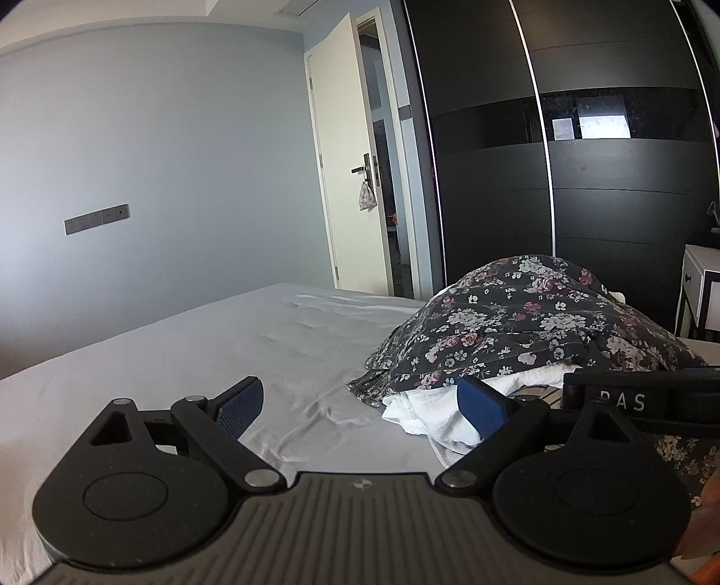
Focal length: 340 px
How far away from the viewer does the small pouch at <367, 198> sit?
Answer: The z-distance from the camera to the small pouch at <367, 198> is 6.9 ft.
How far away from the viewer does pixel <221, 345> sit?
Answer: The z-distance from the camera to pixel <221, 345> is 2.8 ft.
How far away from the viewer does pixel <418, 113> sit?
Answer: The z-distance from the camera to pixel <418, 113> is 6.4 ft.
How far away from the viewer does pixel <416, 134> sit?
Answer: The z-distance from the camera to pixel <416, 134> is 6.5 ft.
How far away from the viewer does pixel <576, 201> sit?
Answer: The z-distance from the camera to pixel <576, 201> is 4.5 ft.
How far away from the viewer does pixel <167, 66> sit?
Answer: The z-distance from the camera to pixel <167, 66> is 5.4 ft.
